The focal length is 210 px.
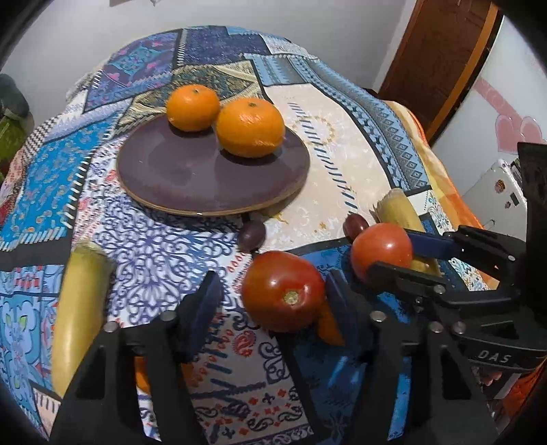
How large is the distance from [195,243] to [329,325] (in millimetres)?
104

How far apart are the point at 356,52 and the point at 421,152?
5.971 feet

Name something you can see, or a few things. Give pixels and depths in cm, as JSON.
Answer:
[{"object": "orange", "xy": [328, 325], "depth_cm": 10.6}, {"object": "purple plate", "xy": [191, 178], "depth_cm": 17.5}, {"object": "patterned patchwork cloth", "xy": [342, 144], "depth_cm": 23.5}]

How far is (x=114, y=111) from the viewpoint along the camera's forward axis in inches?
10.01

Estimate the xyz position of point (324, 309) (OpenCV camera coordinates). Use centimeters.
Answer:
(2.8, 5.0, 10.9)

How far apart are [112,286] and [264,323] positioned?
110 mm

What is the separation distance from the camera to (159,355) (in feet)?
0.17

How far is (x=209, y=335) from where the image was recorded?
0.11 m

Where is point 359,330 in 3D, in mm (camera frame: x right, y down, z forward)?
(33, 42, 68)

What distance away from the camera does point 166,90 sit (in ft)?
0.92

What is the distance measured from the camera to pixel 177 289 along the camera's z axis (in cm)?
12.2

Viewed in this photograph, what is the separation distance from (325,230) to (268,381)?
0.401 ft

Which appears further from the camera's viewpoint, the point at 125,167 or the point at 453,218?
the point at 453,218

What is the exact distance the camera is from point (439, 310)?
2.80 inches

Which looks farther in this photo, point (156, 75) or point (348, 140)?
point (156, 75)

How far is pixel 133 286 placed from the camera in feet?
0.38

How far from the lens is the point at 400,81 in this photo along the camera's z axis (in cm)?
141.5

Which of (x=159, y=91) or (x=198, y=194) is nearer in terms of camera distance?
(x=198, y=194)
